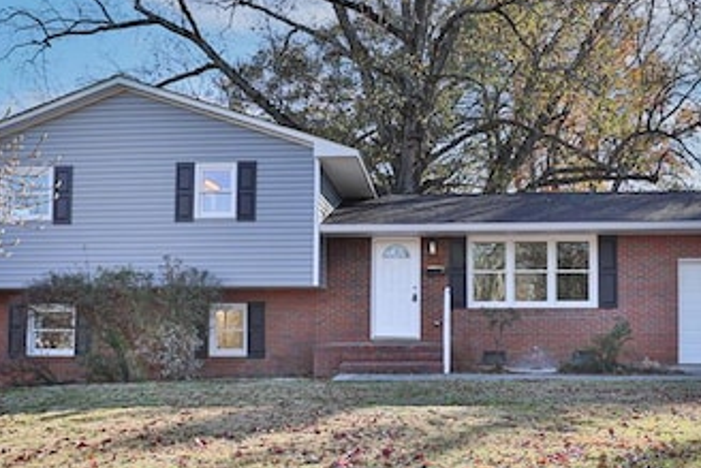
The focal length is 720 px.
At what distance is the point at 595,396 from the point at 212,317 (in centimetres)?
829

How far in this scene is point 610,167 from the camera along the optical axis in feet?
72.1

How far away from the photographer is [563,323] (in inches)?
529

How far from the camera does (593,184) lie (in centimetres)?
2342

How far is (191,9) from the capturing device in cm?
2215

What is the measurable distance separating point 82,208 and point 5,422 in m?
6.90

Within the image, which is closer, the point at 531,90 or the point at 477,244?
the point at 477,244

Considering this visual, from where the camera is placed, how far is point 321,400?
872 cm

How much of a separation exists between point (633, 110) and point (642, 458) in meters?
17.2

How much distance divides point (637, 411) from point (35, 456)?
586 cm

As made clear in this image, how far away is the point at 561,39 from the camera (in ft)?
58.1

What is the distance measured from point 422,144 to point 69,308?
1118cm

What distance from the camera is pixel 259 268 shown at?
13.7 m

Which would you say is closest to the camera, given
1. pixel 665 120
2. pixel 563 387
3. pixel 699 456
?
pixel 699 456

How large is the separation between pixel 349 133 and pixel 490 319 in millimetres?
9002

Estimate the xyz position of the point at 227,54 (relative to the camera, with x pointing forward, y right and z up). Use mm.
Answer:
(22463, -3670, 5352)

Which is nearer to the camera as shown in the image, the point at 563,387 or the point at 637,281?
the point at 563,387

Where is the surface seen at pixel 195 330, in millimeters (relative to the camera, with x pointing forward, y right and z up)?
(13294, -2828, -1784)

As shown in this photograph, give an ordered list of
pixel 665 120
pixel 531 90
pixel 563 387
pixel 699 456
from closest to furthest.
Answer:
1. pixel 699 456
2. pixel 563 387
3. pixel 531 90
4. pixel 665 120

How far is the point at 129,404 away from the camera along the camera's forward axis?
8.79 metres

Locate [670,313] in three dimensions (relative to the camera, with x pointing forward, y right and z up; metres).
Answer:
(13.29, 6.00, -1.49)

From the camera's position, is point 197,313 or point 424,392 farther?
point 197,313

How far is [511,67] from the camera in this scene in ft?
65.5
